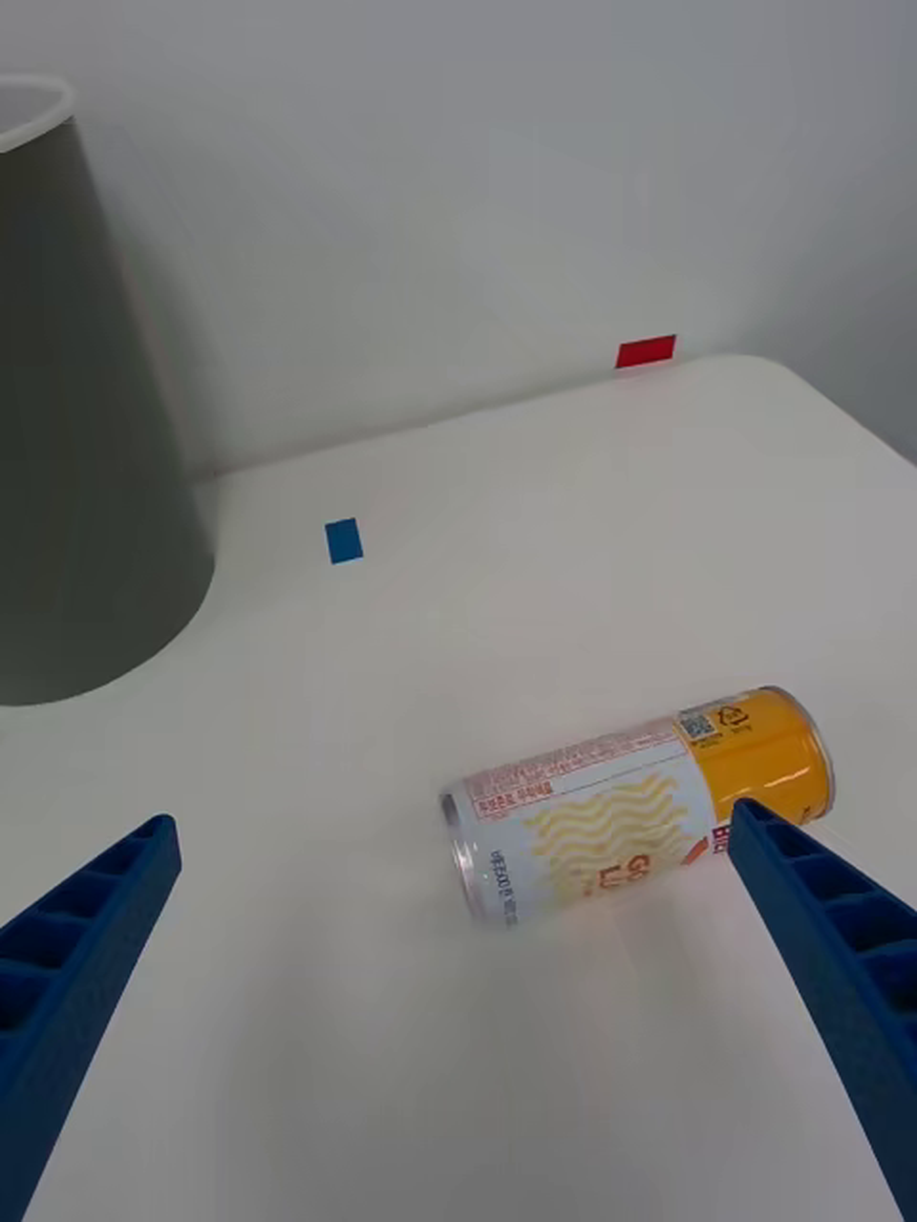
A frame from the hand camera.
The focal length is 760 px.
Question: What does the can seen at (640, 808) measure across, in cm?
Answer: About 5.0 centimeters.

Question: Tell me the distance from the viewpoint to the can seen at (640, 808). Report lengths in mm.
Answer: Roughly 250 millimeters from the viewpoint.

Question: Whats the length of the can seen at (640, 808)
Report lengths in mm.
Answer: My estimate is 133 millimeters.

